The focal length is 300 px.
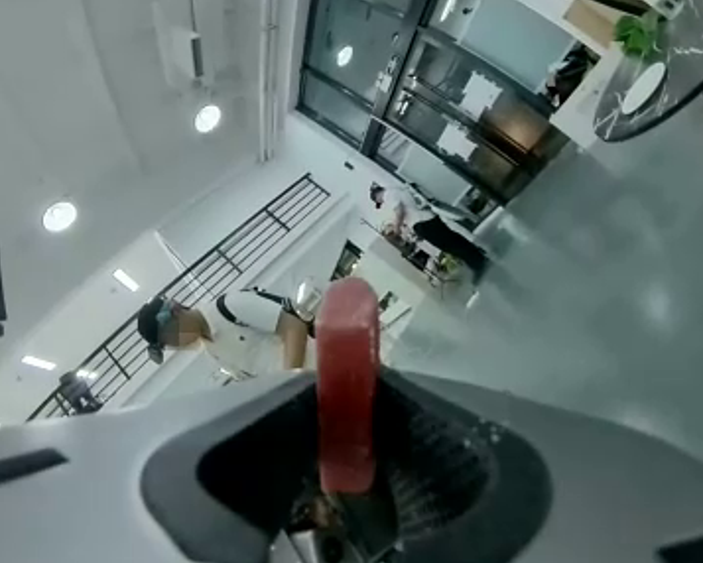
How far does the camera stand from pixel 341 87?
4.72 metres

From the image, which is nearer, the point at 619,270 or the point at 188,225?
the point at 619,270

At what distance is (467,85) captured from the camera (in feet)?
11.28

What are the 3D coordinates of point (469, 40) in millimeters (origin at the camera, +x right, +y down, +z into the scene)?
(1595, -3080, 2959)

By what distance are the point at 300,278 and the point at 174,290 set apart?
2.69 metres

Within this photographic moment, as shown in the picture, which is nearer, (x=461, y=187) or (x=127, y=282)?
(x=461, y=187)

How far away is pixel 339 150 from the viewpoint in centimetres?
542.7

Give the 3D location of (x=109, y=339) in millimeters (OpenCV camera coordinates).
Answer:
(-4305, 1207, 4530)

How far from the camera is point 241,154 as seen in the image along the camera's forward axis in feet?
21.35

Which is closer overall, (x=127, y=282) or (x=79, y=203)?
(x=79, y=203)

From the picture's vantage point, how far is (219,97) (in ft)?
16.28

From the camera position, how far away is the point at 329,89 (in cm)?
493.4

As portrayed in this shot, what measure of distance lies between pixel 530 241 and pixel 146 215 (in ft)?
23.55

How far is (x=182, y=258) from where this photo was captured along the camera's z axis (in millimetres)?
5348

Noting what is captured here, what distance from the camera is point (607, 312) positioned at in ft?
4.01

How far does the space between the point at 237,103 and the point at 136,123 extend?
85.70 inches

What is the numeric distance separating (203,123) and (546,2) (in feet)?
17.56

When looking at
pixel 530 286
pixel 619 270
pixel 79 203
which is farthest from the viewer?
pixel 79 203

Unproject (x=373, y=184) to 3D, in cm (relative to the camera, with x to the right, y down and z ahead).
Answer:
(43.0, -188.0, 554.7)

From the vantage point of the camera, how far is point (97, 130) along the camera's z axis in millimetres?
3753

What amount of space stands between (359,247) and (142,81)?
621.6cm

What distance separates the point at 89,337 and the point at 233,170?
18.331ft

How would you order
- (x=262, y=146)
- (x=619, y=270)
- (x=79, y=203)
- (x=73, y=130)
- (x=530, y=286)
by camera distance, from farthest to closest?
1. (x=262, y=146)
2. (x=79, y=203)
3. (x=73, y=130)
4. (x=530, y=286)
5. (x=619, y=270)
